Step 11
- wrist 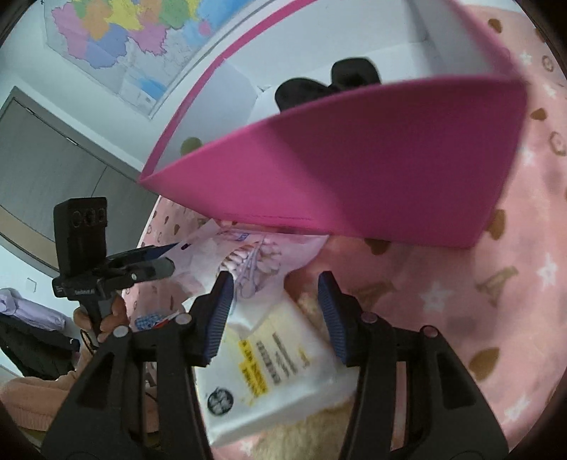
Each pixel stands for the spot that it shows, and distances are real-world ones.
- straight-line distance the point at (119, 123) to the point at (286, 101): 1014 mm
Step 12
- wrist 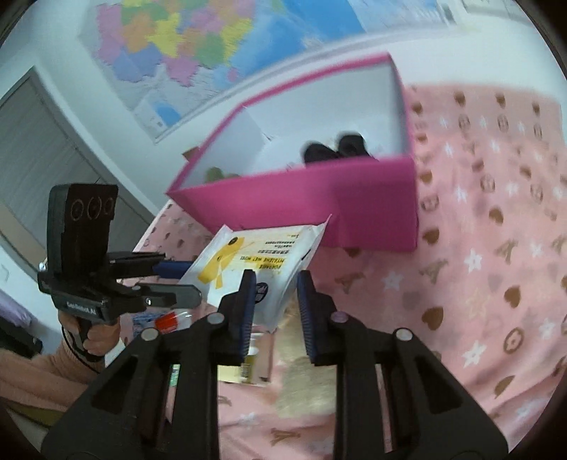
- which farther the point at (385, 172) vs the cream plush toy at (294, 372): the cream plush toy at (294, 372)
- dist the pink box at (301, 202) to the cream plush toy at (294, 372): 138 mm
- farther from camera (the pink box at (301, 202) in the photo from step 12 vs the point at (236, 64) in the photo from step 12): the point at (236, 64) in the photo from step 12
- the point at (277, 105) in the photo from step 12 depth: 353 mm
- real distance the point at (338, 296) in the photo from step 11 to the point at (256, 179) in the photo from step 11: 63 mm
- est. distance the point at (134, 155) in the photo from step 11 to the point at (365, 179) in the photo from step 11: 1498 mm
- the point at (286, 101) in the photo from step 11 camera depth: 115 mm
